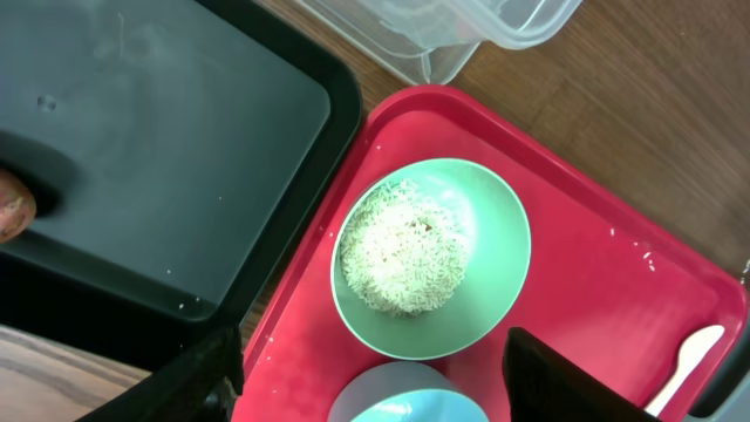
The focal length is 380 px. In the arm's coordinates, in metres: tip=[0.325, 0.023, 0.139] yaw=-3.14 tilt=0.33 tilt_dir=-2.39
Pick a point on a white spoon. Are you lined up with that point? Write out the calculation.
White spoon: pixel (699, 344)
Where the gripper would land: (318, 217)
Error right in the picture: about 0.344 m
Error up in the picture: about -0.141 m
Picture right, in the arm's axes = (cos(yaw), sin(yaw)) = (cos(-3.14), sin(-3.14)) = (-1.000, -0.002)
Picture up, in the arm's axes = (-sin(yaw), cos(yaw)) = (0.002, -1.000)
Move = error right * picture right + error up * picture up = 0.344 * (-1.000, -0.002) + (-0.141) * (0.002, -1.000) = (-0.344, 0.140) m
Target = tip + move = (0.325, 0.023) + (-0.344, 0.140) = (-0.019, 0.163) m
Length of the move = sqrt((-0.344)^2 + 0.140^2) = 0.371 m
Lined up (within 0.02 m)? 0.371 >= 0.02, so no
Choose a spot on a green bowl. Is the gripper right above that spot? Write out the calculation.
Green bowl: pixel (462, 183)
Where the gripper would land: (318, 217)
Error right in the picture: about 0.087 m
Error up in the picture: about 0.018 m
Picture right, in the arm's axes = (cos(yaw), sin(yaw)) = (cos(-3.14), sin(-3.14)) = (-1.000, -0.002)
Picture up, in the arm's axes = (-sin(yaw), cos(yaw)) = (0.002, -1.000)
Move = error right * picture right + error up * picture up = 0.087 * (-1.000, -0.002) + 0.018 * (0.002, -1.000) = (-0.087, -0.018) m
Target = tip + move = (0.325, 0.023) + (-0.087, -0.018) = (0.238, 0.005) m
Length of the move = sqrt((-0.087)^2 + (-0.018)^2) = 0.089 m
Lined up (within 0.02 m)? 0.089 >= 0.02, so no
